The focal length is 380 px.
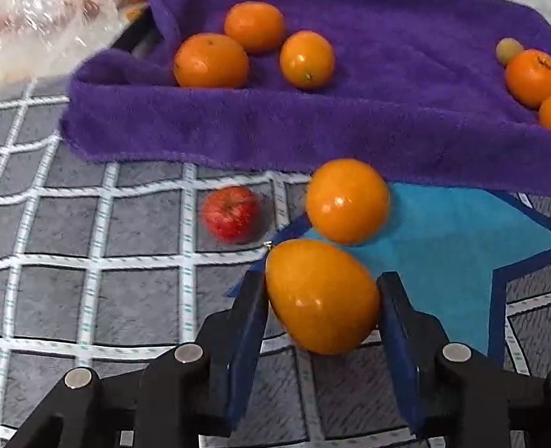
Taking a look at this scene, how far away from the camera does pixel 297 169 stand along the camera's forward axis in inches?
6.66

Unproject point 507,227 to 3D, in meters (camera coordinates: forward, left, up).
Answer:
(0.155, -0.110, -0.004)

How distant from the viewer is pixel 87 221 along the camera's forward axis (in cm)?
15.8

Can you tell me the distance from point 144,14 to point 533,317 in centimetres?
28.2

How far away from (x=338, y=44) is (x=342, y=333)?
0.679 ft

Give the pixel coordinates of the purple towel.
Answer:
(388,105)

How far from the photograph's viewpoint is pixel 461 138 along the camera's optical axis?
0.148 meters

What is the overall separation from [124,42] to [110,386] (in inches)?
7.83

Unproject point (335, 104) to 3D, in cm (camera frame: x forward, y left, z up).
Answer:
(14.6, -2.4, 4.9)

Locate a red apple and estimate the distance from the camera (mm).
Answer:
[231, 213], 142 mm

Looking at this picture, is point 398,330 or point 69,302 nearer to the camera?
point 398,330

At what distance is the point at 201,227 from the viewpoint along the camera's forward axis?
15.8 centimetres

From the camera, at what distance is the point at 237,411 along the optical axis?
0.246 ft

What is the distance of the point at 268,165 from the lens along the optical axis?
16.9 centimetres

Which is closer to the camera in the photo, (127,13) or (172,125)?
(172,125)

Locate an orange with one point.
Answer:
(321, 297)

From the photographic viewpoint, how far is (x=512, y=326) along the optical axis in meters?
0.127

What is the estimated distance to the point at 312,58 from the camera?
0.612 feet

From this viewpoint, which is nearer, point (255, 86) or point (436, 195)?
point (436, 195)

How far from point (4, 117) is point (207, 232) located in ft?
0.576
